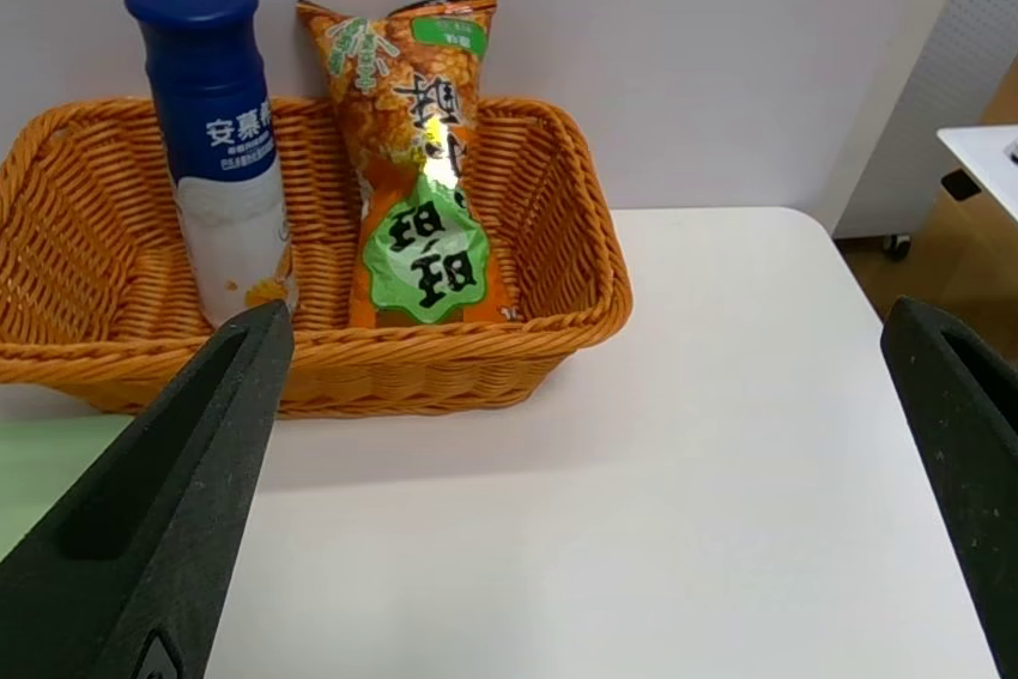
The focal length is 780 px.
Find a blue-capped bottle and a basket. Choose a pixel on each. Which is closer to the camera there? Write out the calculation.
Blue-capped bottle: pixel (189, 2), depth ≈ 29.2 cm
Basket: pixel (66, 314), depth ≈ 38.9 cm
Depths: 29.2 < 38.9
Closer to the camera: blue-capped bottle
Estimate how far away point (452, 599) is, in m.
0.340
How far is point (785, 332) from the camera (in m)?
0.472
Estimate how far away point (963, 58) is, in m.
1.345
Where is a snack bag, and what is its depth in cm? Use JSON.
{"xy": [401, 60], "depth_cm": 37.5}
